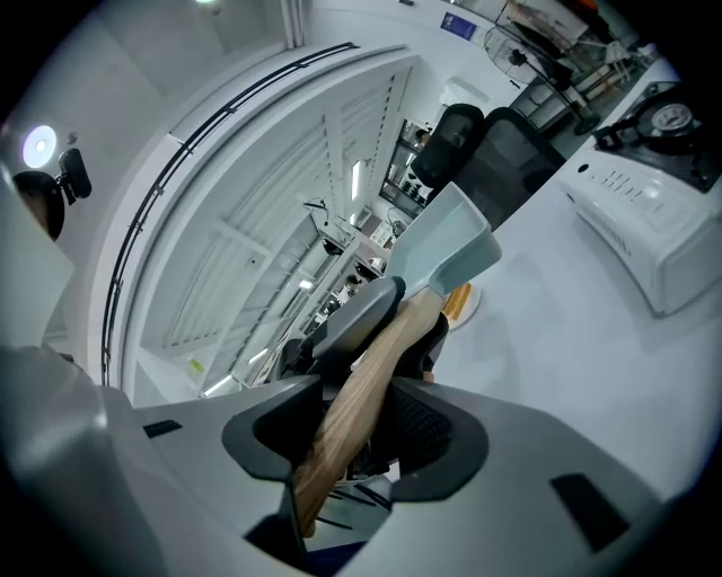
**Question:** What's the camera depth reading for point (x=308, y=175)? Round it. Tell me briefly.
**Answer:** Somewhere near 2.3 meters.

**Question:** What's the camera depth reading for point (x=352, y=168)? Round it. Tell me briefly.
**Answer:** Somewhere near 2.6 meters.

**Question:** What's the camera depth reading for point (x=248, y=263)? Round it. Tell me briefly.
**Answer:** Somewhere near 2.6 meters.

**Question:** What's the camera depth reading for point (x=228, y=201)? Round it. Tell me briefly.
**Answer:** Somewhere near 1.5 meters.

